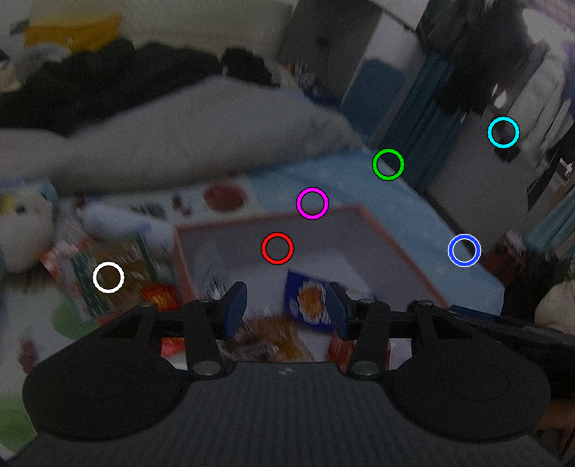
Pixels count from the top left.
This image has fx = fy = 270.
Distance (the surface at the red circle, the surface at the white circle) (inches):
10.9
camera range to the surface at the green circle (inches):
95.9
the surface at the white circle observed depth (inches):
12.6
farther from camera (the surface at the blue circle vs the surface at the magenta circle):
surface at the blue circle
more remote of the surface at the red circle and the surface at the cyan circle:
surface at the cyan circle
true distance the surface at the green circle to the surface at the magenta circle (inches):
82.2
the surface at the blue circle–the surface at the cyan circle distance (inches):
26.0
